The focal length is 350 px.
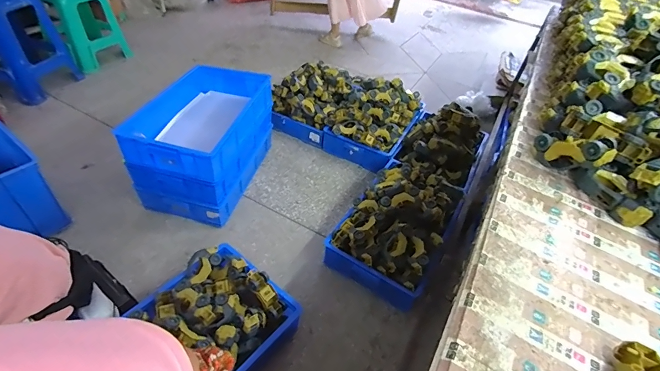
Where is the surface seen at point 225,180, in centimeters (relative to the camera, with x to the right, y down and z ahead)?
(-42.3, -2.1, 141.1)

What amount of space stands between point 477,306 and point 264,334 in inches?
29.54

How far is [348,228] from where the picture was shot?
1.348 m

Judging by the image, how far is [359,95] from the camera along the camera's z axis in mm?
1904

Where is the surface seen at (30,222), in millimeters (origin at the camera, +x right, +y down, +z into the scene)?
(-1130, 141, 1322)

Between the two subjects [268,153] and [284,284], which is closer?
[284,284]

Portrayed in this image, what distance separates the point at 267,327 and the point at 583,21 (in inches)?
56.47

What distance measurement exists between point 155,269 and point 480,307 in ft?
4.016

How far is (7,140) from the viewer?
4.934ft

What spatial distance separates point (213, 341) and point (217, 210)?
564 millimetres

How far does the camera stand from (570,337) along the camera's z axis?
1.771 feet

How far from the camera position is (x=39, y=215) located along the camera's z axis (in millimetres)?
1337

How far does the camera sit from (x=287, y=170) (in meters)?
1.812

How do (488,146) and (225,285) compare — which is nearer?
(225,285)

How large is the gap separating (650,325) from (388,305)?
33.78 inches

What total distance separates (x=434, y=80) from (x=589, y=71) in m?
1.774

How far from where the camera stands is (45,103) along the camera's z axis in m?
2.147

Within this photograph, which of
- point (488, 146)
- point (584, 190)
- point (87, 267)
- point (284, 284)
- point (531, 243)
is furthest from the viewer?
point (488, 146)

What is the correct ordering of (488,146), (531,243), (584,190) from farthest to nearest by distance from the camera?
(488,146) > (584,190) > (531,243)

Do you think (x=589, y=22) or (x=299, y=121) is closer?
(x=589, y=22)

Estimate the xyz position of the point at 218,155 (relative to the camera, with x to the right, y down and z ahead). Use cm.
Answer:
(-41.7, -11.1, 130.7)

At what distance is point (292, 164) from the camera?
185.7 centimetres

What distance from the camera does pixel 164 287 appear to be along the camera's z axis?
1134 millimetres
